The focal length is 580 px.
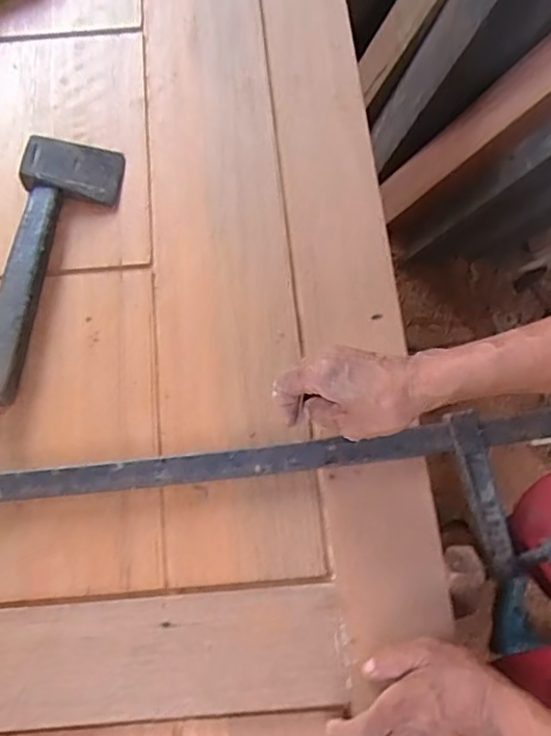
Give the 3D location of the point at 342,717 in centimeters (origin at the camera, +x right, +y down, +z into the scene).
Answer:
(6.0, 31.2, 49.6)

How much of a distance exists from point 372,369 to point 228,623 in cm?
26.8

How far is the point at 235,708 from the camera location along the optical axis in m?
0.493

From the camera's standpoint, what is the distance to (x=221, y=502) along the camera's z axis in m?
0.567

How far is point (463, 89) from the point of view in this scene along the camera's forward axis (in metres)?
1.232

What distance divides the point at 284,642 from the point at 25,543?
0.269 meters

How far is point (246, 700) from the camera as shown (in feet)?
1.622

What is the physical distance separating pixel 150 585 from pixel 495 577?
0.330 meters

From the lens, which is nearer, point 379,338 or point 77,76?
point 379,338

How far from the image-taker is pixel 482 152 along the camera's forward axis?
122.9 cm

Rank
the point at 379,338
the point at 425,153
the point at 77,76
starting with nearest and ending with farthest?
the point at 379,338
the point at 77,76
the point at 425,153

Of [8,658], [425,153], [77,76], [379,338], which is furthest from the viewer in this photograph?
[425,153]

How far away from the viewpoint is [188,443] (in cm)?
59.2

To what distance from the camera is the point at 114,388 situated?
0.604 m

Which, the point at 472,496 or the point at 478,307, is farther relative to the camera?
the point at 478,307

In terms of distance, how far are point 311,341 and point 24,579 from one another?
0.379m

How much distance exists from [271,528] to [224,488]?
0.061m

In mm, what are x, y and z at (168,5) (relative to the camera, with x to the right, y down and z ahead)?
(-139, -462, 786)

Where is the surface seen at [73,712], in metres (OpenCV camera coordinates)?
(-0.180, 0.308, 0.481)

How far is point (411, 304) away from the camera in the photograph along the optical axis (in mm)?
1369

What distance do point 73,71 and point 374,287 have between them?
46.6cm

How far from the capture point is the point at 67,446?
58.1 centimetres

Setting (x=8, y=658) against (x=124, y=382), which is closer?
(x=8, y=658)
